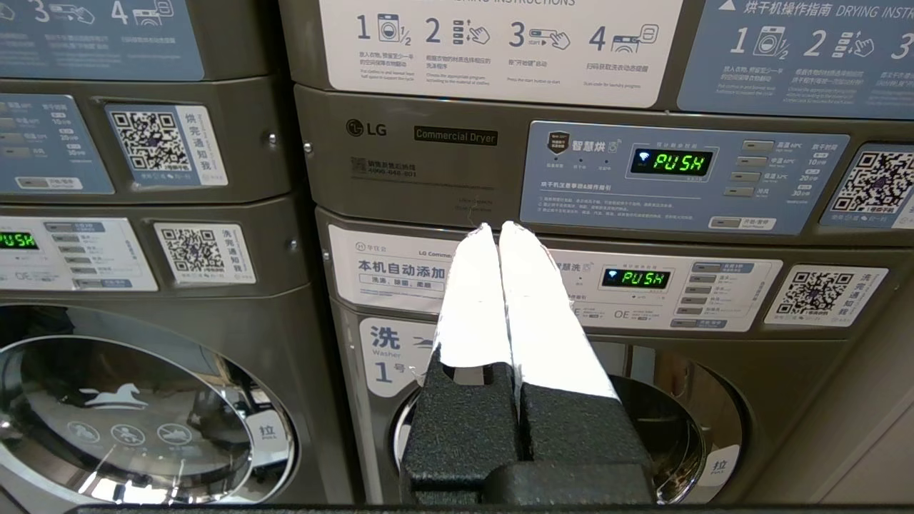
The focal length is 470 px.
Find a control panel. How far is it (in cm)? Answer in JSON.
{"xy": [683, 175], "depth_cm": 42.5}
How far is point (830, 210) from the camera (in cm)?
44.9
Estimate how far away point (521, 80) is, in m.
0.39
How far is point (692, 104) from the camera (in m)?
0.39
